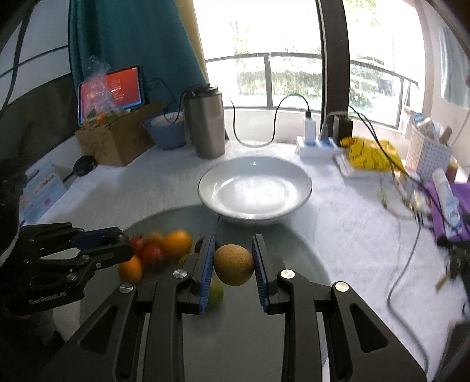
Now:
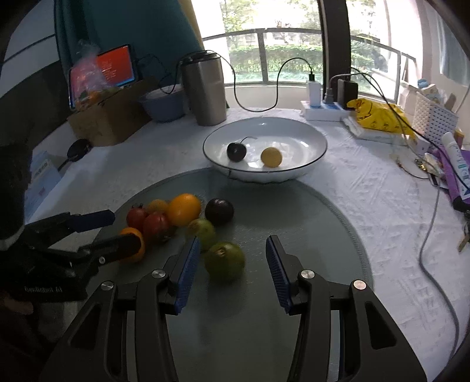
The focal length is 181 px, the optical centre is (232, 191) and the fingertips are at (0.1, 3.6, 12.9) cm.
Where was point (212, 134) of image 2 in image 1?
[207, 172]
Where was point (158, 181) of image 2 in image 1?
[157, 212]
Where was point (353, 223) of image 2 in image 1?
[325, 266]
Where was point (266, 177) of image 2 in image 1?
[251, 220]
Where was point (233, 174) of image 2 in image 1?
[222, 217]
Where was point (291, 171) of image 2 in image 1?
[274, 215]
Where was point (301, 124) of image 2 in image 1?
[290, 166]
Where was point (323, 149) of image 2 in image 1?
[307, 194]
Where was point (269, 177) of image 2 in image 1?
[253, 221]
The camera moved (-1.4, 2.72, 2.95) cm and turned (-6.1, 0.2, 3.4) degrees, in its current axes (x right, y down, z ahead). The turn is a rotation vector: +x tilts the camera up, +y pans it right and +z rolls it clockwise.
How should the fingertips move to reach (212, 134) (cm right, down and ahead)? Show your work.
Match in image 1: (207, 172)
Lens distortion: too large to triangulate
Depth by eye: about 27.8 cm
Right of the camera: about -3.2 cm
Down from the camera: about -9.2 cm
Offset = (right, down, depth) - fingertips = (-3.2, -9.2, 27.8) - (0.1, 3.6, 12.9) = (-3.3, -12.8, 14.9) cm
Would closing now pinch that exact spot? no
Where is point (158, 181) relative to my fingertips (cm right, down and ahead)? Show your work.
Match in image 1: (157, 212)
Lens distortion: too large to triangulate
Depth by eye: about 25.9 cm
Right of the camera: about -11.2 cm
Down from the camera: about -1.6 cm
Offset = (right, down, depth) - fingertips = (-11.2, -1.6, 25.9) - (0.1, 3.6, 12.9) = (-11.3, -5.2, 13.0) cm
Would closing now pinch that exact spot? no
